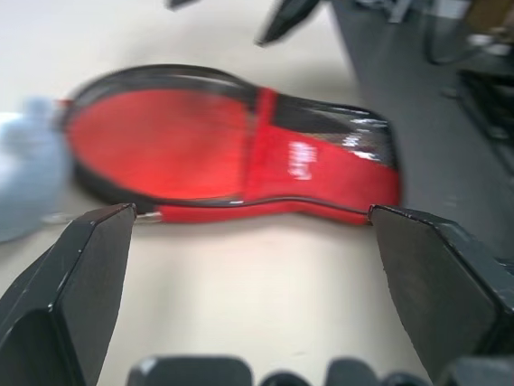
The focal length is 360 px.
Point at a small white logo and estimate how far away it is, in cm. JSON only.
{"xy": [302, 152], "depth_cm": 28.0}
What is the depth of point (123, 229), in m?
0.094
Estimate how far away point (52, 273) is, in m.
0.063
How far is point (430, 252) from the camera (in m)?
0.075
